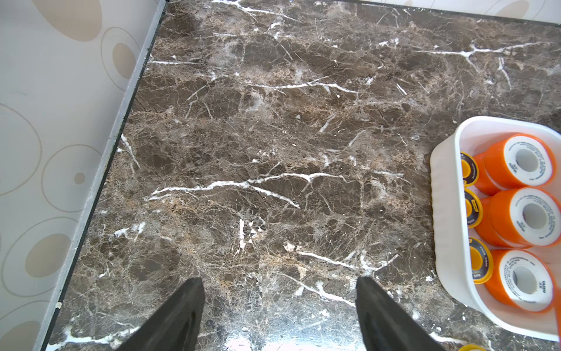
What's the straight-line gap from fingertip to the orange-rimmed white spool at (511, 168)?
369 millimeters.
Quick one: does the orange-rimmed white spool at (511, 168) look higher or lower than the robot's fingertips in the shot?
Higher.
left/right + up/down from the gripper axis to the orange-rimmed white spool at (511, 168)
320 millimeters to the right and 26 millimeters down.
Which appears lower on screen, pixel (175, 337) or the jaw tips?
Pixel (175, 337).
